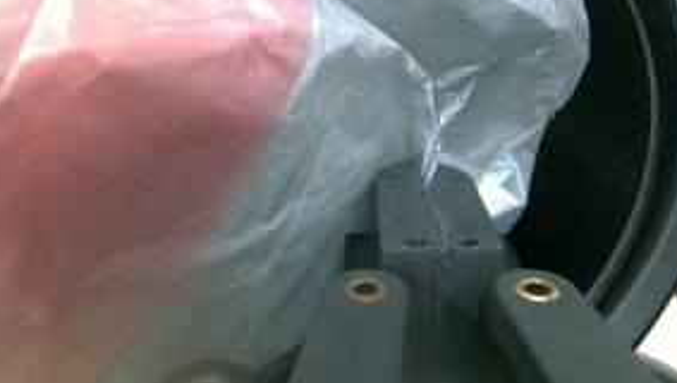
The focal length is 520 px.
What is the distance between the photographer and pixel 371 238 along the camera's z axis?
0.307 feet

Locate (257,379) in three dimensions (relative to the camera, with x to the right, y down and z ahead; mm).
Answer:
(-9, 22, 63)

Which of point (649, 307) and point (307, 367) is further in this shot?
point (649, 307)

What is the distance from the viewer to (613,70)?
0.511 feet

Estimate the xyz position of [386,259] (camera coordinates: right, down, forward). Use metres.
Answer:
(0.007, 0.010, 0.080)

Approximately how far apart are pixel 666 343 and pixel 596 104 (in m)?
0.286

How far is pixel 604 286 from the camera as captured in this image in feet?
0.380

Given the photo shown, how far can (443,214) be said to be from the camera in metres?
0.090

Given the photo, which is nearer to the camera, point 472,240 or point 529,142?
point 472,240

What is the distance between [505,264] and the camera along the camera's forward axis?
0.279ft

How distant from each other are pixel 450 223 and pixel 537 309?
25 mm

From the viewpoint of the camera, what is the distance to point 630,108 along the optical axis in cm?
14.5

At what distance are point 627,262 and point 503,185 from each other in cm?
3.8

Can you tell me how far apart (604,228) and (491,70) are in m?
0.053

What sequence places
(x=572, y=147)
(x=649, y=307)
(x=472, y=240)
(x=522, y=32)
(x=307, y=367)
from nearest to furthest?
(x=307, y=367)
(x=472, y=240)
(x=649, y=307)
(x=522, y=32)
(x=572, y=147)

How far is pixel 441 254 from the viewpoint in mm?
80

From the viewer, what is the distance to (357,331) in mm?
62
